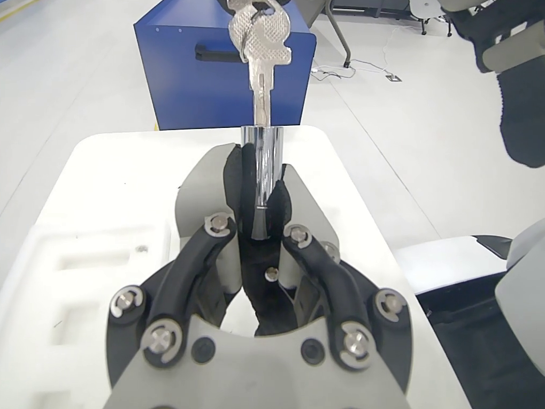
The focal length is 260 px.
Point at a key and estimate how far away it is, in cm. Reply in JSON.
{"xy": [259, 29], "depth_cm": 10.2}
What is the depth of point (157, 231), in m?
0.399
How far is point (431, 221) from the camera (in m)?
1.273
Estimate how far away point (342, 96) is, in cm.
211.4
